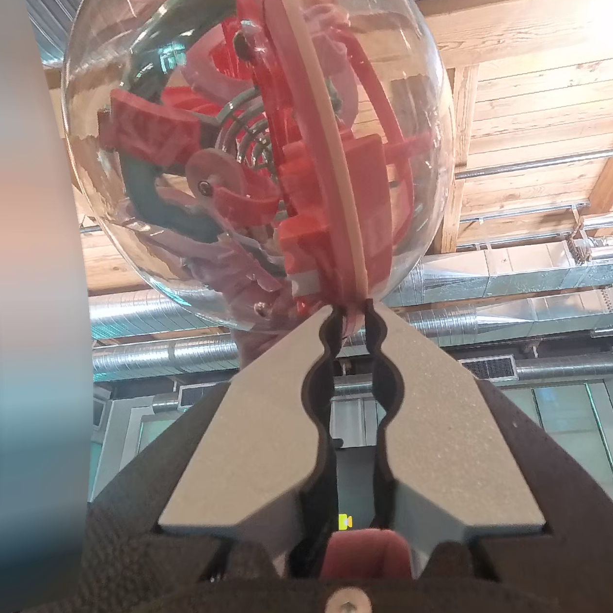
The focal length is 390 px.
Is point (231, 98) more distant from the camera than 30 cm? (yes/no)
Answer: no
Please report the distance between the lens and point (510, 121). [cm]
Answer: 256.2 cm.
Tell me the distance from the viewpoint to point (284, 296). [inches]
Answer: Roughly 5.8 in.
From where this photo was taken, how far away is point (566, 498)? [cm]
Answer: Looks like 6.0 cm.
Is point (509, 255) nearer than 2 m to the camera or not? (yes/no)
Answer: no
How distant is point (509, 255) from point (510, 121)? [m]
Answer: I get 0.971 m.
